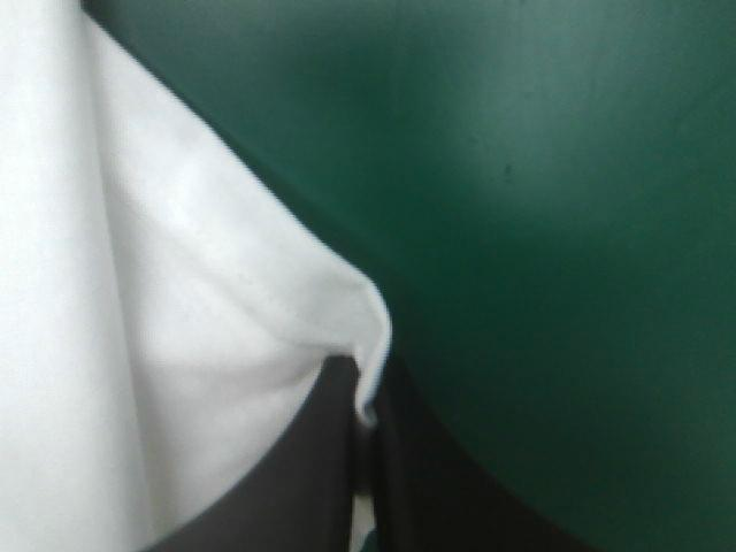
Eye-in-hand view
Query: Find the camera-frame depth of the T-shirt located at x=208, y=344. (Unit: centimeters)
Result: The T-shirt located at x=208, y=344 sits about 12.0 cm away.
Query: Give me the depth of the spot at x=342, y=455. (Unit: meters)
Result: 0.080 m.
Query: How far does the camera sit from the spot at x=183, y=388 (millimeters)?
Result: The camera is 124 mm from the spot at x=183, y=388.
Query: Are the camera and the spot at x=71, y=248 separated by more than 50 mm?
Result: yes
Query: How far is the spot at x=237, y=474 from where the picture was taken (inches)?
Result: About 5.1 in.
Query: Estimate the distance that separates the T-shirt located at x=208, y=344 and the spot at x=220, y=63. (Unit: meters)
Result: The distance is about 0.057 m.
